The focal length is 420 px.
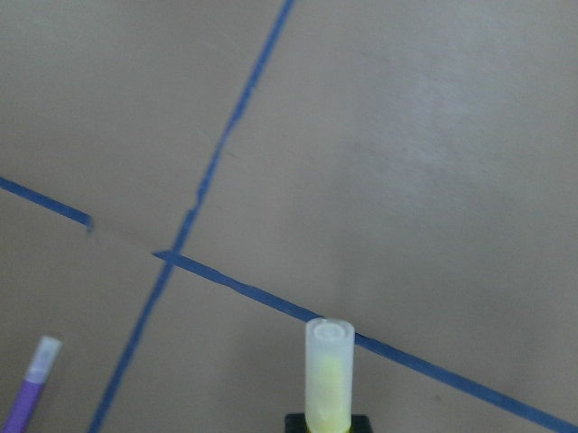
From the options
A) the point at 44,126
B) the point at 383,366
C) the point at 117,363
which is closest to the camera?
the point at 383,366

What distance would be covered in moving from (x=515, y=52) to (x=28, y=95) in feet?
1.572

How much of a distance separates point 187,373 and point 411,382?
182mm

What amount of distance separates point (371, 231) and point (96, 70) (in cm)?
32.2

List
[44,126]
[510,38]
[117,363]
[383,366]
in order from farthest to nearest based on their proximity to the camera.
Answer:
[44,126]
[510,38]
[117,363]
[383,366]

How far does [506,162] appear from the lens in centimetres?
35.8

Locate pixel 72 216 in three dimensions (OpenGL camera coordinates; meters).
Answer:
(-0.205, -0.002, -0.393)

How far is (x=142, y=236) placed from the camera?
1.249 ft

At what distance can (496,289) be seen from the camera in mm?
336

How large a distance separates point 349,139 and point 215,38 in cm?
17.4

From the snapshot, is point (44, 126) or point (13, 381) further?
point (44, 126)

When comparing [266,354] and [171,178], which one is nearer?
[266,354]

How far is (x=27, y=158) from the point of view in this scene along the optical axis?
0.413 m

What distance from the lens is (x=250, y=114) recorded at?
0.396 metres

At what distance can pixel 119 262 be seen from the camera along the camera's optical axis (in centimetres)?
37.7

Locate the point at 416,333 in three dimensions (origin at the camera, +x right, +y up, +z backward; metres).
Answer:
(0.102, -0.095, -0.335)

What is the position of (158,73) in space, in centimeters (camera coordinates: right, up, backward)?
(-13.2, 14.2, -41.8)

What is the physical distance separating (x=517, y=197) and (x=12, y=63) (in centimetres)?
51.7

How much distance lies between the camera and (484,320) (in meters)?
0.332

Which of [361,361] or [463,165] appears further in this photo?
[463,165]

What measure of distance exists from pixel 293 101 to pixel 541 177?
226 mm

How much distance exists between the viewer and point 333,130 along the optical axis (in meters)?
0.383

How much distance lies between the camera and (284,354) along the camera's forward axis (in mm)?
343
